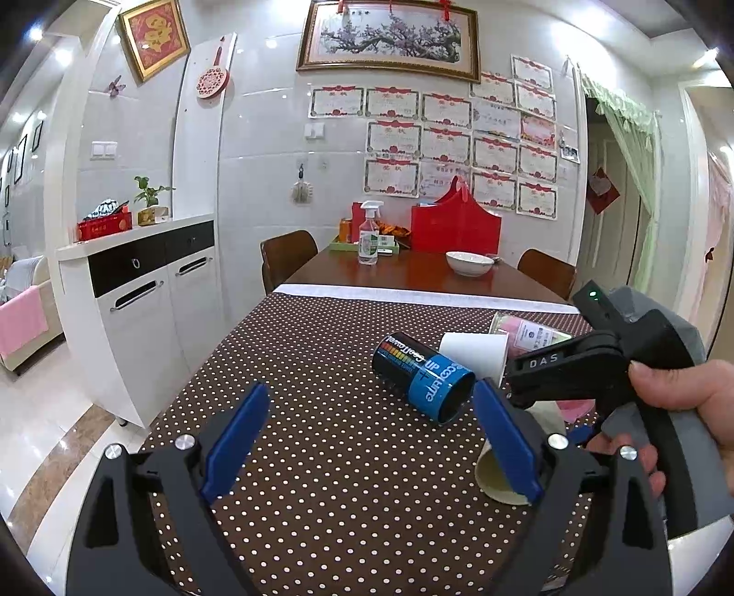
<question>Would a small pan to the left move the white paper cup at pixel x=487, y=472 closer to the edge of the picture?</question>
<answer>yes</answer>
<question>Suppose the white paper cup moved straight down the image without any sideways drift. Would it end up in the left half of the frame?</question>
<answer>no</answer>
